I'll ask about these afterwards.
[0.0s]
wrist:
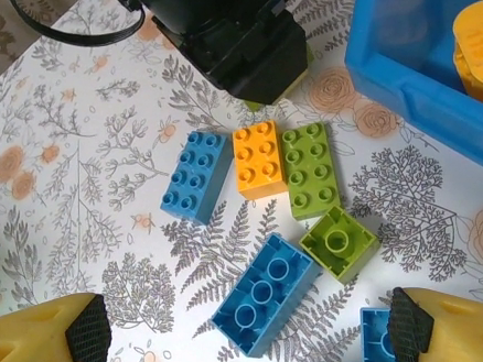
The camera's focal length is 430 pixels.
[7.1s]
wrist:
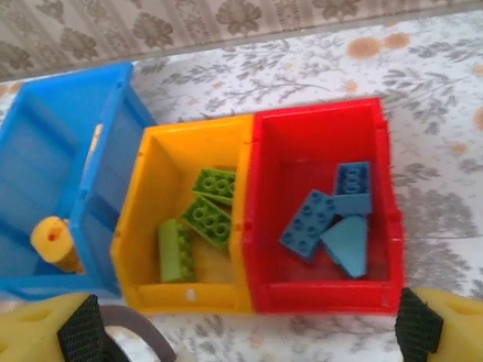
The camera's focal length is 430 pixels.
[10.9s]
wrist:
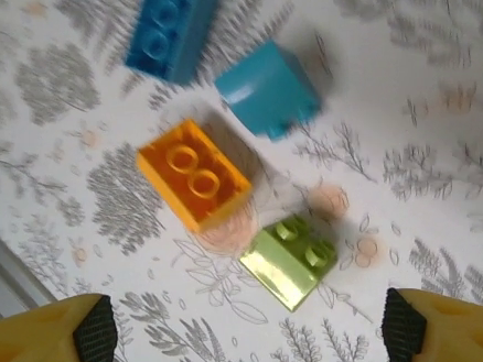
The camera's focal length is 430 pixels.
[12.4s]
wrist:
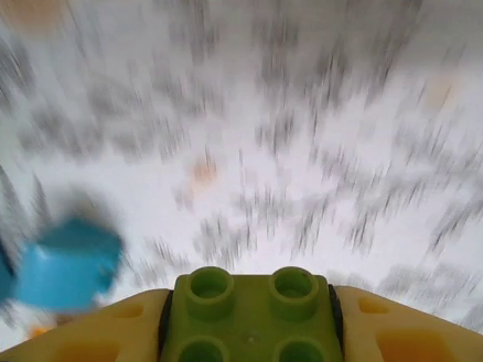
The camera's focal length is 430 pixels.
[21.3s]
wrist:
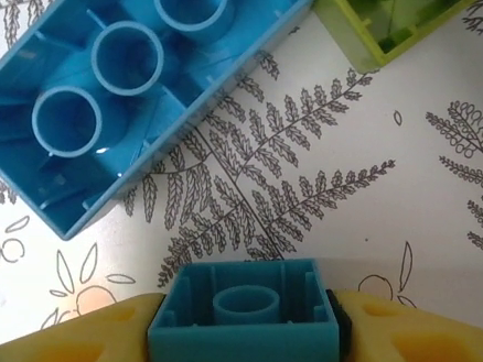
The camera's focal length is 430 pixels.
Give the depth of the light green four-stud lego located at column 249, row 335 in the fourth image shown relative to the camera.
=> 7.5 cm
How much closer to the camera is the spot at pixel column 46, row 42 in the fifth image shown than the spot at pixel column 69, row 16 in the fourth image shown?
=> 10.1 cm
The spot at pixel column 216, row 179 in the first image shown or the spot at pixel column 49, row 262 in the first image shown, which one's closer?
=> The spot at pixel column 216, row 179 in the first image shown
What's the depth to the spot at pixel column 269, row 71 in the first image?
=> 26.3 cm
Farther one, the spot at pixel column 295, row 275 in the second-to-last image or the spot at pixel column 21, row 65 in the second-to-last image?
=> The spot at pixel column 21, row 65 in the second-to-last image
